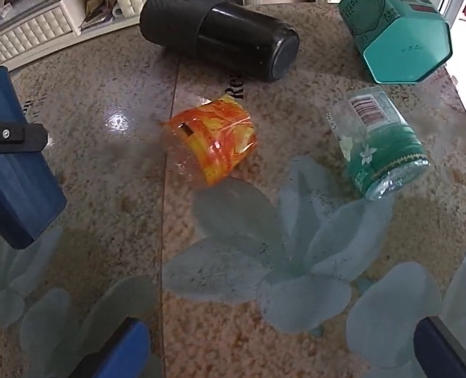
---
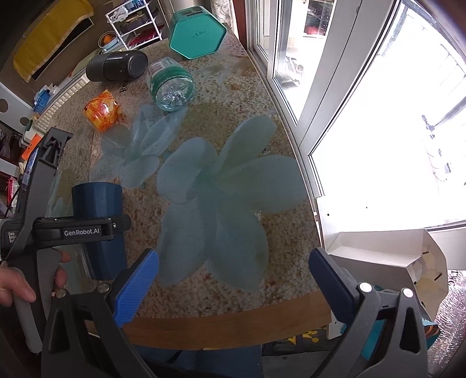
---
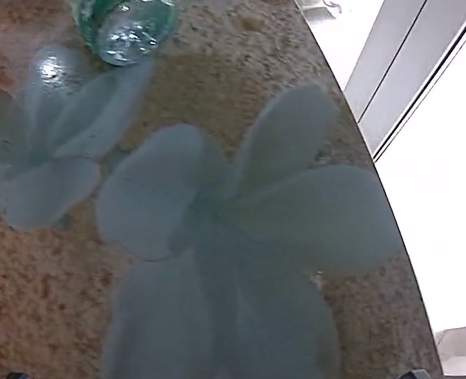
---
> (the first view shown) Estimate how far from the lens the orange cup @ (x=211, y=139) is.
231 mm.
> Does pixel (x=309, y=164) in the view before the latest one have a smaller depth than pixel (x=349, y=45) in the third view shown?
Yes.
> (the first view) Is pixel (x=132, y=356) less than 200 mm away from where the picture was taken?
Yes.
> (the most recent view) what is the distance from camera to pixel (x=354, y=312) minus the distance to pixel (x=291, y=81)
-61 mm.
